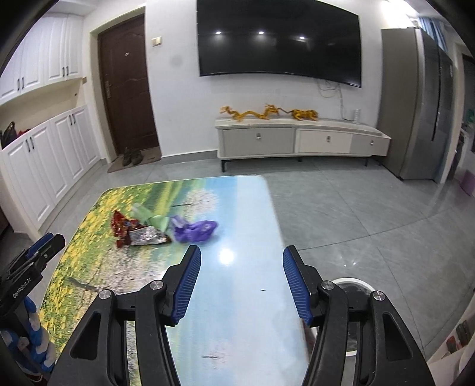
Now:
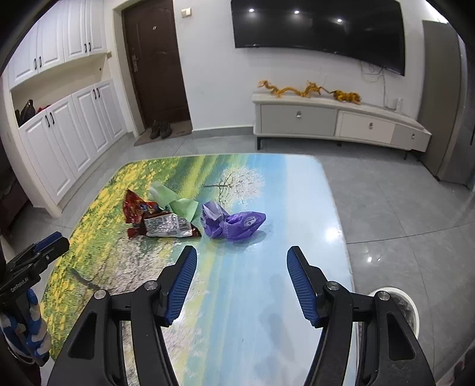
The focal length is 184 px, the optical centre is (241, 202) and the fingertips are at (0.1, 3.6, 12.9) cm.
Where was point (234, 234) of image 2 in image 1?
[195, 237]
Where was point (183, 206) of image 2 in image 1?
[158, 221]
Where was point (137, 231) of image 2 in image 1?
[124, 242]
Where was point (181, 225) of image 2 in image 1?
[157, 234]
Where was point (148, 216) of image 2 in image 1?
[132, 229]
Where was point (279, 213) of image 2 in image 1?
[230, 222]
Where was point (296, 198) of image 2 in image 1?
[243, 210]
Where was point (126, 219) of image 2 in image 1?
[114, 234]
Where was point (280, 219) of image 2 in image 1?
[231, 226]
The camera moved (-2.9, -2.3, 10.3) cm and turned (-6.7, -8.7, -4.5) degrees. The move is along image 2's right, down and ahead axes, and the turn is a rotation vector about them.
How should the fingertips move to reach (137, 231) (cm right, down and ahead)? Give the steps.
In image 1: (124, 242)
Lens distortion: too large to triangulate
Depth ~ 29.0 cm
Right of the camera ~ -18.7 cm
Down from the camera ~ 5.2 cm
Offset = (right, down, depth) - fingertips = (-18.7, 5.2, 29.0) - (0.1, 3.6, 12.9) = (-18.8, 1.6, 16.1) cm
Is that point where the fingertips would close? no
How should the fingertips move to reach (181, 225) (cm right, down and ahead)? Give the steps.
In image 1: (157, 234)
Lens distortion: too large to triangulate
Depth ~ 27.1 cm
Right of the camera ~ -9.3 cm
Down from the camera ~ 3.6 cm
Offset = (right, down, depth) - fingertips = (-9.3, 3.6, 27.1) - (0.1, 3.6, 12.9) = (-9.4, 0.0, 14.2) cm
Is that point where the fingertips would close? no
